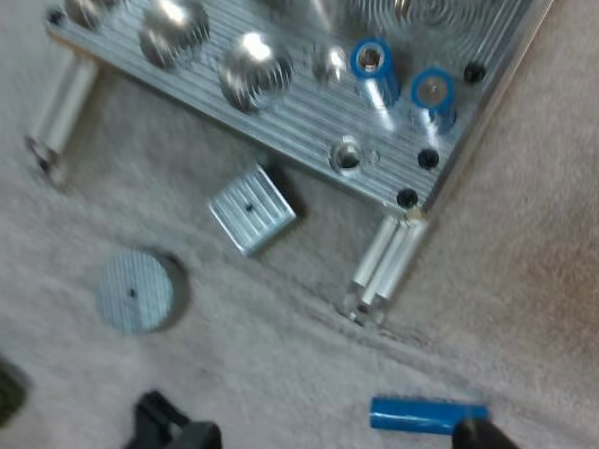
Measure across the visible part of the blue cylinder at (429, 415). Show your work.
True size: about 1.7 cm
Edges: (428, 432), (430, 402)
Apparent size = sqrt((430 - 428)^2 + (432 - 402)^2) = 30 px
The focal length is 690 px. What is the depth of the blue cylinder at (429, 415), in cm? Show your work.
Distance = focal length * true size / apparent size = 690 * 1.7 / 30 = 39.1 cm
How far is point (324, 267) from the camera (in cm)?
41.2
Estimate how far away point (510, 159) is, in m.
0.388
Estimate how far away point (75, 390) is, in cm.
44.9
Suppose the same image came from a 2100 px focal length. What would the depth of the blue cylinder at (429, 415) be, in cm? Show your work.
Distance = focal length * true size / apparent size = 2100 * 1.7 / 30 = 119.0 cm
